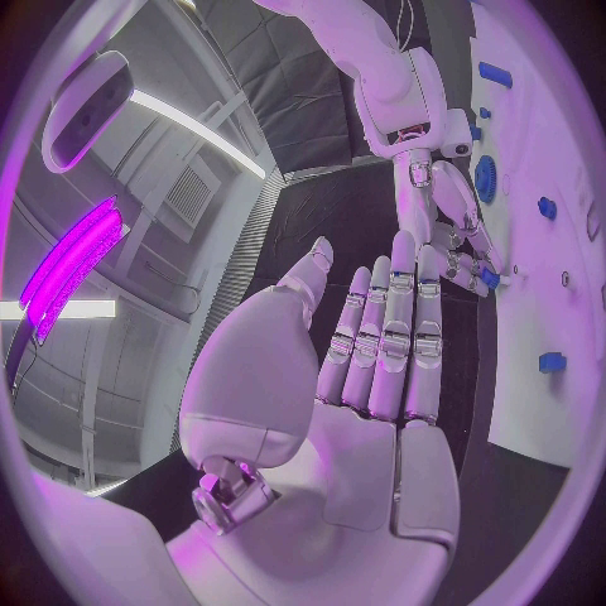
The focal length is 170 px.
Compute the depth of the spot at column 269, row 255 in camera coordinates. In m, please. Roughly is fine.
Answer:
1.21 meters.
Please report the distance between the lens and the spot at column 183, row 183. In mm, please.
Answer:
1405 millimeters.
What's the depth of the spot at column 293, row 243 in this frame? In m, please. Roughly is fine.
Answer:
1.12 meters.
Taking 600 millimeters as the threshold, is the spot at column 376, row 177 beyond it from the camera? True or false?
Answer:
True.
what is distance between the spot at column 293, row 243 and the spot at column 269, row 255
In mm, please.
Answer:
207 millimeters.
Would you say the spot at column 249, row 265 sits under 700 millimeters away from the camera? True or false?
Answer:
False.
